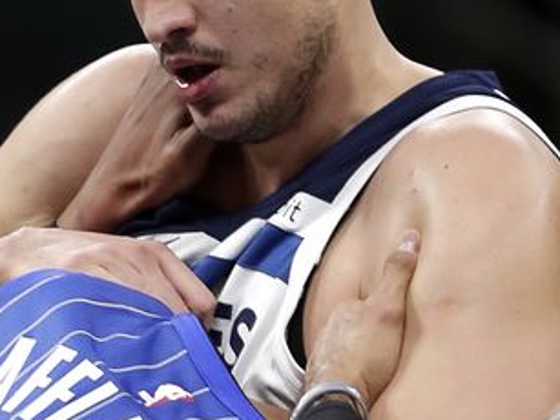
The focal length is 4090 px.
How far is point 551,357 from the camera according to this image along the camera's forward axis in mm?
5196

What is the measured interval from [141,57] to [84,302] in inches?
46.3

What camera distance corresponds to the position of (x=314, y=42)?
581cm

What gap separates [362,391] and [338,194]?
0.63 metres

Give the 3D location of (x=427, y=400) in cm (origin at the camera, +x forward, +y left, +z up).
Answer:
(507, -18, -24)

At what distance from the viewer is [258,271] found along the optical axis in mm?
5711

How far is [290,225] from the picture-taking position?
5.76m

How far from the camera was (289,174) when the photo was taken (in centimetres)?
602

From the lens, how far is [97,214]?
6229mm

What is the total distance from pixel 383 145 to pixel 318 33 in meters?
0.19

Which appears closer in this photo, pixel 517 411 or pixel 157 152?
pixel 517 411

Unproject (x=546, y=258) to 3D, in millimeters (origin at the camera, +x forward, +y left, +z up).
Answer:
(5286, -345, -63)

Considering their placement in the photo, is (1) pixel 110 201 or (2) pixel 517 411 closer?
(2) pixel 517 411

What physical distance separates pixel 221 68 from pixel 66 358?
24.2 inches

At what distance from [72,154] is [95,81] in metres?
0.13

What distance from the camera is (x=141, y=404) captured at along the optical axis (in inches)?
206

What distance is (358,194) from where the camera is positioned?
225 inches

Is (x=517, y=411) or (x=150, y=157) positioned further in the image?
(x=150, y=157)

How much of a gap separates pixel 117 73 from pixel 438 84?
0.85 metres

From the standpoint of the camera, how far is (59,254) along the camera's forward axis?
18.7 ft

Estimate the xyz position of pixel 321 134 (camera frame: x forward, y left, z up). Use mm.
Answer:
(5973, -61, 111)
